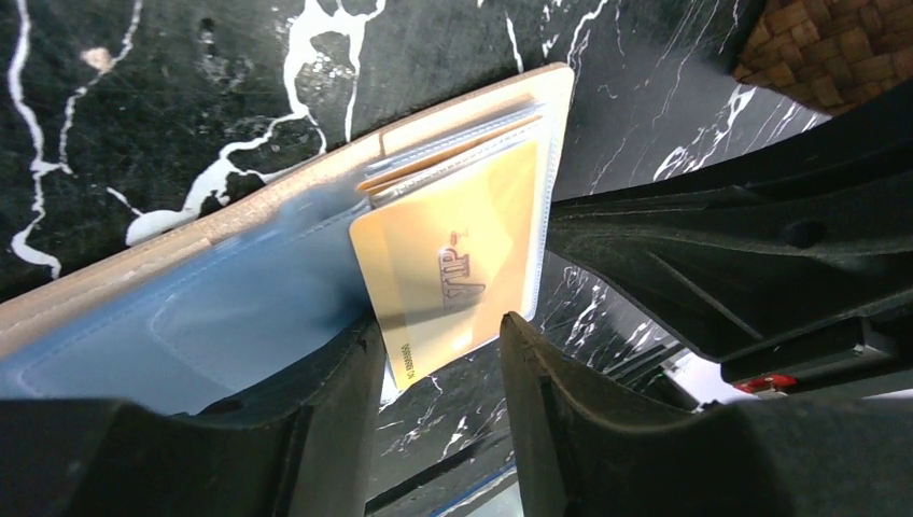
[request] Measure the sideways offset of the woven basket located at column 828, row 49 from the jaws.
A: left by 14.4 cm
B: right by 14.4 cm
[reply] B
[request] Hey, is the hand aimed at the thin orange-yellow plastic credit card located at column 441, row 242 to within about 1 cm?
A: Yes
B: No
[reply] B
[request] I need the approach-axis distance from the fingertips to the thin orange-yellow plastic credit card located at column 441, row 242. (Unit: cm)
[reply] 0.6 cm
[request] left/right distance from the fingertips to the tan bifold card holder located at column 394, row 228
(Unit: cm)
[reply] left by 1.1 cm
[request] What's the along-axis gap between the gripper tips and the woven basket located at column 828, row 49?
A: 2.0 cm
B: 8.9 cm
C: 4.2 cm
D: 0.9 cm
[reply] B
